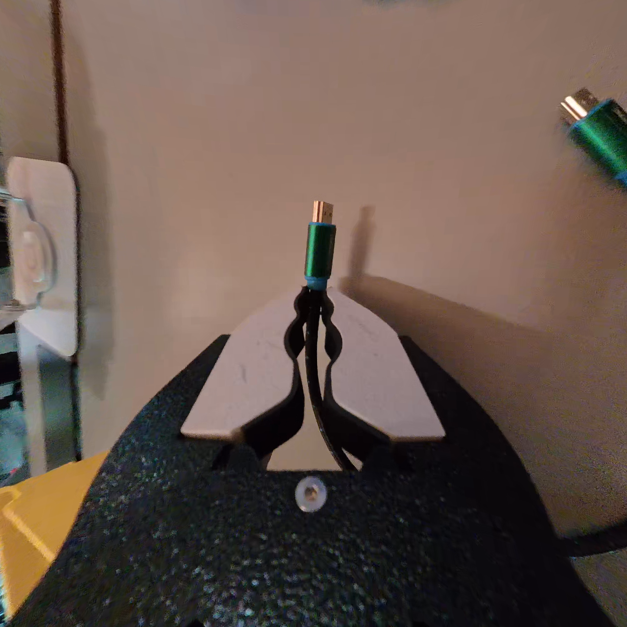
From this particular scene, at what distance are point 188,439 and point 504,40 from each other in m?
0.202

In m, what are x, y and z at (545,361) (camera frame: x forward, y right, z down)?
(0.127, 0.112, 0.023)

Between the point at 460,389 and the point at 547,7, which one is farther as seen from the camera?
the point at 547,7

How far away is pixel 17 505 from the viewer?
0.197 m

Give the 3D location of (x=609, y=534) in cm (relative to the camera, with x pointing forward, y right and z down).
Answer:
(12.3, 13.9, 10.4)

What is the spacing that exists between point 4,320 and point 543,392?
0.514 m

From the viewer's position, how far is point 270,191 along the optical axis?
0.183 meters

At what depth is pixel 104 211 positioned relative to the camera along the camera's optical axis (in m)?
0.272

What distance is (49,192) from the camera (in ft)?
1.005

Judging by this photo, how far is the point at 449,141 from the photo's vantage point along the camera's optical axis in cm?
13.4

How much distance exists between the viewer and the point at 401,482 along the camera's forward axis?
51 millimetres

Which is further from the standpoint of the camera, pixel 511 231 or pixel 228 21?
pixel 228 21

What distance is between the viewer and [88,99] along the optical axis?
0.259 meters

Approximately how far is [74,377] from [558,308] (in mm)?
494

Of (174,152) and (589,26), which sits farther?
(174,152)

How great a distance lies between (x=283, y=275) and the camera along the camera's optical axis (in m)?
0.187

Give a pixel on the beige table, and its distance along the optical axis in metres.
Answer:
(220,129), 0.195 metres
